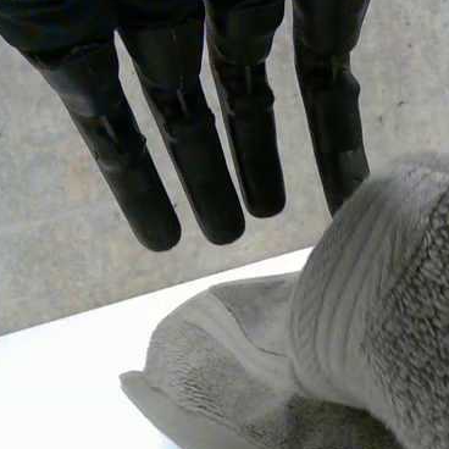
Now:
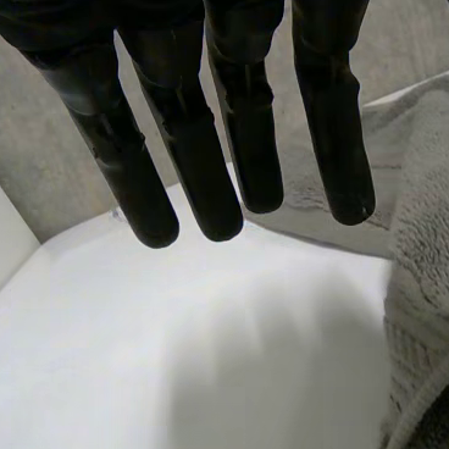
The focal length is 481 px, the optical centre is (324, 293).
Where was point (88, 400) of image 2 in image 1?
out of view
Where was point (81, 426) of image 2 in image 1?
out of view
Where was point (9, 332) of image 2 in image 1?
out of view
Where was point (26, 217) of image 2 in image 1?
out of view
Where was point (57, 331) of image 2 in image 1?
out of view
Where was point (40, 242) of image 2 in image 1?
out of view
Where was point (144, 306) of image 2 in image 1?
out of view
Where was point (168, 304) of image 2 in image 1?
out of view
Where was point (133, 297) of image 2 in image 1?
out of view
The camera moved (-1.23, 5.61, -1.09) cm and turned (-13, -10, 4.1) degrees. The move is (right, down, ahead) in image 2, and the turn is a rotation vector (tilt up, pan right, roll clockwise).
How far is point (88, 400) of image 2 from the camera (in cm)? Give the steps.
Match in image 1: out of view, so can't triangulate
Depth by eye ≈ 30.3 cm
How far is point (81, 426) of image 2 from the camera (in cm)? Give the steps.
Match in image 1: out of view, so can't triangulate
Depth by eye ≈ 28.4 cm
